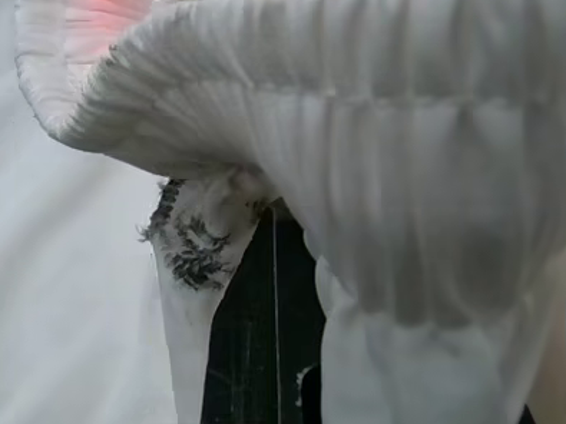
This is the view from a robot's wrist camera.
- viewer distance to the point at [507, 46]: 69 millimeters.
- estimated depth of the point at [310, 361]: 76 millimeters.
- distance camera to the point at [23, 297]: 215 millimeters.
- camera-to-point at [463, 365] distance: 80 millimeters.
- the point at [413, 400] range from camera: 77 millimeters.
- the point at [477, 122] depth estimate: 73 millimeters.
